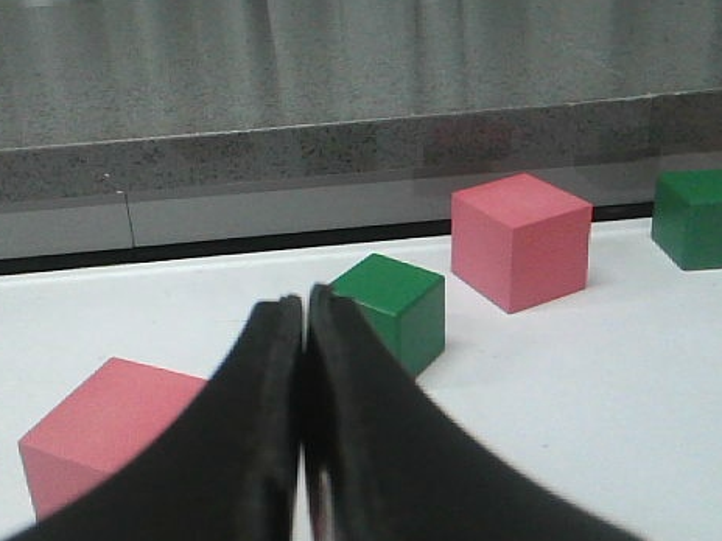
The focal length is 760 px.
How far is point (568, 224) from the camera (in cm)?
45.7
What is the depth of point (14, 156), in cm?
52.5
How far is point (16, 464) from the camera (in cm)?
38.1
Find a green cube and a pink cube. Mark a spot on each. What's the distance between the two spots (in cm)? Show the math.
Green cube: at (708, 223), depth ≈ 48.1 cm
Pink cube: at (517, 229), depth ≈ 44.3 cm
Difference across the image ≈ 13.0 cm
Depth difference = 48.1 − 44.3 = 3.8 cm
Straight-line distance = √(difference across the image² + depth difference²) = √(13.0² + 3.8²) = 13.5 cm
